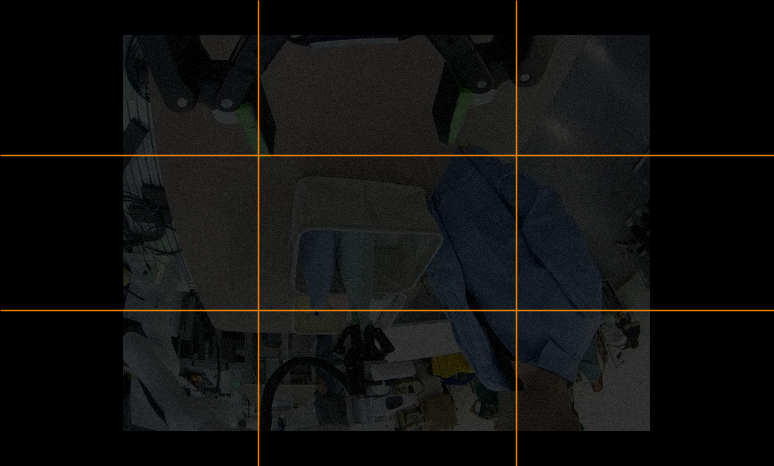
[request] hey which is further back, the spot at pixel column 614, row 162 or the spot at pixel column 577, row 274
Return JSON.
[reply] {"estimate": "spot at pixel column 614, row 162"}
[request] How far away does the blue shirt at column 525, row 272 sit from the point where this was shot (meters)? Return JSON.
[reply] {"estimate_m": 0.49}
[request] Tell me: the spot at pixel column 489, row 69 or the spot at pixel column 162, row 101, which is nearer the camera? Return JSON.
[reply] {"estimate": "spot at pixel column 489, row 69"}
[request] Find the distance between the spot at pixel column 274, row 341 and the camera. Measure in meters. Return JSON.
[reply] {"estimate_m": 2.60}
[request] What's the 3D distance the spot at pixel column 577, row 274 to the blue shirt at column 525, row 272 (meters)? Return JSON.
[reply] {"estimate_m": 0.10}
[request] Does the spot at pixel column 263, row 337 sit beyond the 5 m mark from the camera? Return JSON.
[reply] {"estimate": false}
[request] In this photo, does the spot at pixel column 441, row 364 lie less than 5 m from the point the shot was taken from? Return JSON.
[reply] {"estimate": true}
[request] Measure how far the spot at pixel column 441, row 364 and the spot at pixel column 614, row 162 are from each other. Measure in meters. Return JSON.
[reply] {"estimate_m": 2.54}
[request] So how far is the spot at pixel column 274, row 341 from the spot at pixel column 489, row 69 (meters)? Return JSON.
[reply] {"estimate_m": 2.98}
